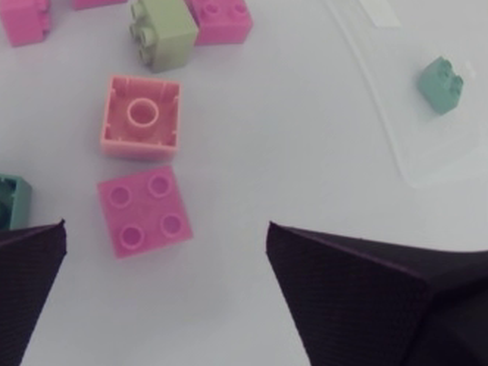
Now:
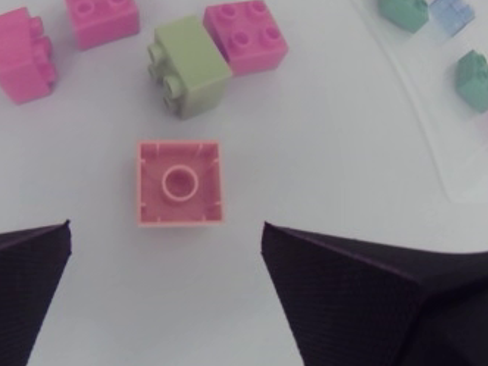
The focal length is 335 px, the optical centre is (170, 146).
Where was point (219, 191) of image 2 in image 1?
[176, 123]
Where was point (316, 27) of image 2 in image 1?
[285, 16]
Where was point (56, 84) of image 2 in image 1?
[49, 33]
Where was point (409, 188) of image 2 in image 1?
[363, 164]
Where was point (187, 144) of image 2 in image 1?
[153, 82]
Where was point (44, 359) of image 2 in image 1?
out of view
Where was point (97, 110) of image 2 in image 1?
[81, 57]
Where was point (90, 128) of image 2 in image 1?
[73, 71]
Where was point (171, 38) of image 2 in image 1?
out of view
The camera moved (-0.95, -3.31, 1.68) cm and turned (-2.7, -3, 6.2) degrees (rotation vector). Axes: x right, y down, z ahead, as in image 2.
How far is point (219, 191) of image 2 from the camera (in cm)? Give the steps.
Same point in image 1: (176, 123)
Lens distortion: small
With the camera's turn undone = (176, 123) rotated by (2.7, 3, -6.2) degrees = (190, 106)
Parallax in y = 106 - 191 = -85 px
Pixels from centre = 106 - 146 = -40 px
Depth = (focal length * move down - pixels from centre * move ahead) / parallax = (335 * (-3.31) - (-40) * 1.68) / (-85) = (-1108.85 - (-67.2)) / (-85) = -1041.65 / (-85) = 12.3 cm
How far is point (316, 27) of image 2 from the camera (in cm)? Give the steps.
Same point in image 1: (285, 16)
Lens distortion: too large to triangulate
Depth by eye ≈ 17.2 cm
